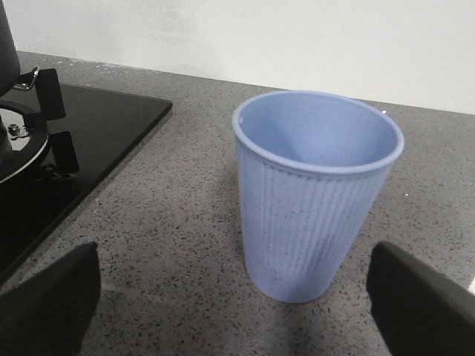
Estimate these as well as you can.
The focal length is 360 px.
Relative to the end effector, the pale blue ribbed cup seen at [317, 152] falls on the right.
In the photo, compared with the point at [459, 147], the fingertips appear lower.
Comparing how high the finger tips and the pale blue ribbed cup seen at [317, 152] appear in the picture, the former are lower.
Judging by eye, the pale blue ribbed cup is 22.2 centimeters from the camera.
